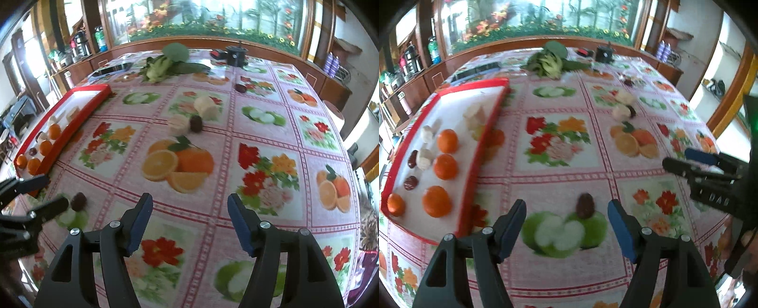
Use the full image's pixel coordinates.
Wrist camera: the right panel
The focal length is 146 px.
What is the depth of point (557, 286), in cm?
9.8
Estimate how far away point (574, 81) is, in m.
0.29
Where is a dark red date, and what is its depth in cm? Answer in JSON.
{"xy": [585, 205], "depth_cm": 13.7}
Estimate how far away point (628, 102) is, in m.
0.24
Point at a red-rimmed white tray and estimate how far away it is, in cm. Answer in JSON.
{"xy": [488, 127], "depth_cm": 16.5}
